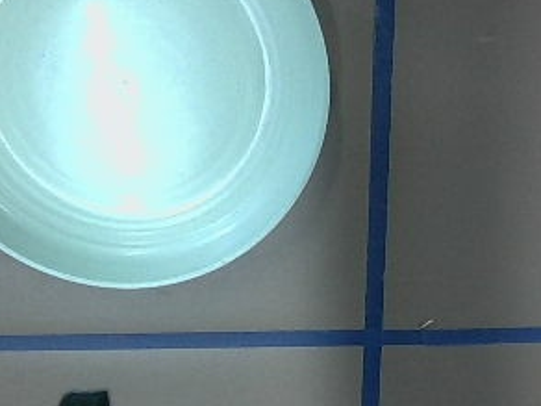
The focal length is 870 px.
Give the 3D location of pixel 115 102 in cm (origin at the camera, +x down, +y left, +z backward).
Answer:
(-4.9, 7.5, -42.4)

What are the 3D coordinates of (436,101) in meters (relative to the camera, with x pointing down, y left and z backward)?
(-0.051, -0.083, -0.430)

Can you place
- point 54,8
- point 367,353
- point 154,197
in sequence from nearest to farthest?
point 54,8, point 154,197, point 367,353

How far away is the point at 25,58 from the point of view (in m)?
0.416

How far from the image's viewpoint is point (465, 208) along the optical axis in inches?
17.69

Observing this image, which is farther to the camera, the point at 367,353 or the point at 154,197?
the point at 367,353

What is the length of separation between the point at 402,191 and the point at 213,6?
0.134 meters

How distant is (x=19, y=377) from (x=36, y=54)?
7.21 inches

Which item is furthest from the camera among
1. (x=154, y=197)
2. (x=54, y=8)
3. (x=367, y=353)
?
(x=367, y=353)

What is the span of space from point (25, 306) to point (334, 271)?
0.547 ft

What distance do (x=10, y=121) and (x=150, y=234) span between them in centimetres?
8.7

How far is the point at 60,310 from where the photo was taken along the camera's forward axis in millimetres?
472

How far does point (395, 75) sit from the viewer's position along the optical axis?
16.73 inches

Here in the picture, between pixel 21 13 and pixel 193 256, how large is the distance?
14.2cm

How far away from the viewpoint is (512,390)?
488 millimetres

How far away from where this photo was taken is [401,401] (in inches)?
19.33

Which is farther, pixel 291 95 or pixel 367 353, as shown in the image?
pixel 367 353

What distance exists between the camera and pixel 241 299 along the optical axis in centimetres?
46.9

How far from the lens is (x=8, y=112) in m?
0.424

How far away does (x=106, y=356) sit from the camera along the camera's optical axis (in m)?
0.482

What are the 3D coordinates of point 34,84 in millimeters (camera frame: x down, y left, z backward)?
(-57, 113, -420)

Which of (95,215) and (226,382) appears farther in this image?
(226,382)

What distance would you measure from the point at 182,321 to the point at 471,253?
6.30 inches
